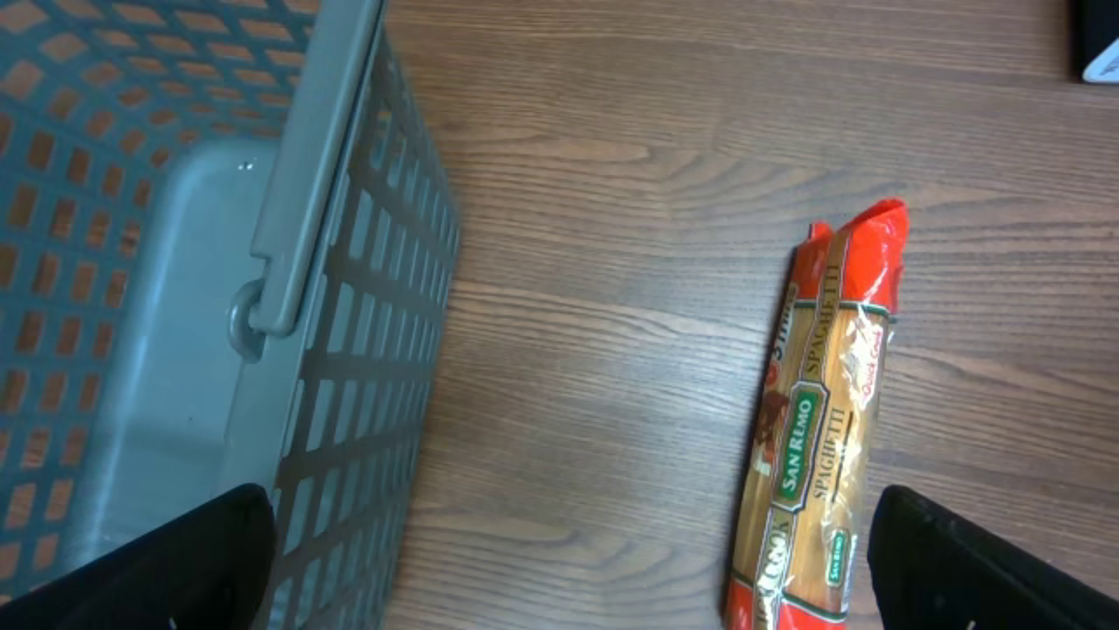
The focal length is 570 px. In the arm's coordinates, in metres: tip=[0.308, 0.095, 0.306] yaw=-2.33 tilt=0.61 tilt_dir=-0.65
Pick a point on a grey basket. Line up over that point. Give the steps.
Grey basket: at (231, 226)
Where the gripper would land: (593, 431)
Gap right in the image ≈ -0.284 m
Gap up in the image ≈ 0.154 m
Image right, in the arm's axes = (cos(yaw), sin(yaw)) = (cos(-2.33), sin(-2.33)) = (-0.688, -0.725)
Image up, in the arm's axes = (-sin(yaw), cos(yaw)) = (0.725, -0.688)
Move = gap right × image right + gap up × image up = -0.284 × (-0.688, -0.725) + 0.154 × (0.725, -0.688) = (0.307, 0.100) m
Goal = tip + move = (0.308, 0.095) + (0.307, 0.100) = (0.615, 0.195) m
Distance to move = √(0.307² + 0.100²) = 0.323 m
Lined up already (within 0.02 m)? 0.323 ≥ 0.02, so no
